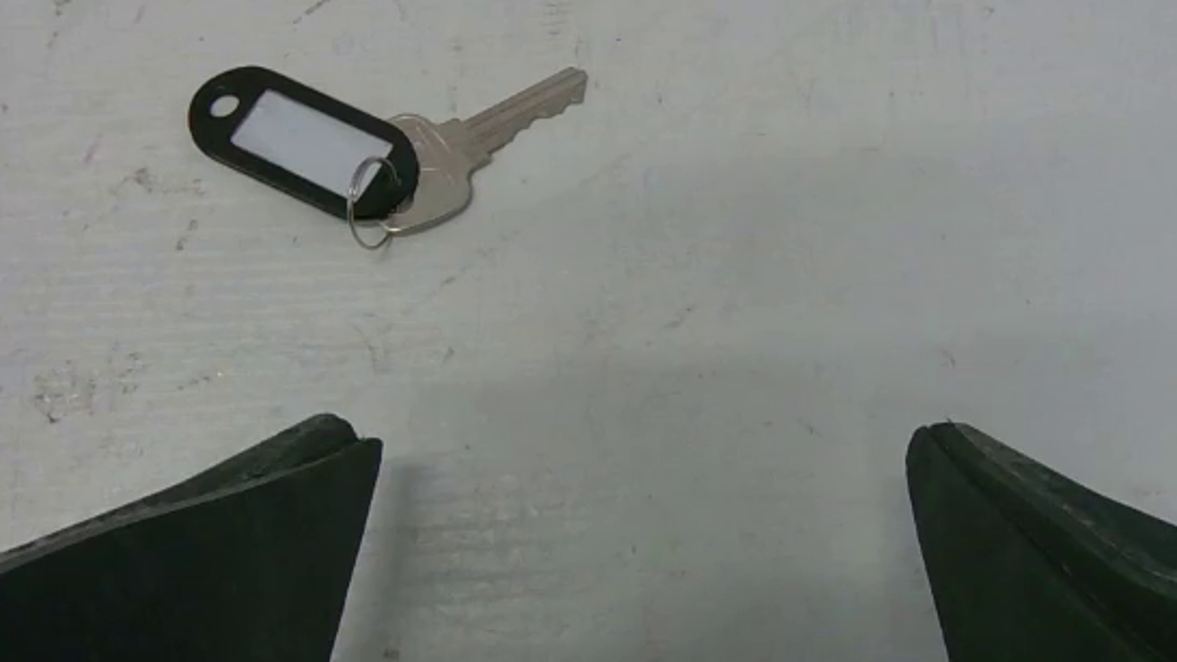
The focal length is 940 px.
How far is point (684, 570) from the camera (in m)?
0.17
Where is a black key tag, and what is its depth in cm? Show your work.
Location: (266, 126)
Endpoints: (197, 94), (413, 192)
Size in the image = √((413 − 197)² + (192 − 94)²) = 237 px
Actual size ≈ 4.9 cm
Depth = focal length × actual size ÷ size in the image = 940 × 4.9 ÷ 237 = 19.4 cm
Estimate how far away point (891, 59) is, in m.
0.21
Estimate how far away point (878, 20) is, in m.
0.21
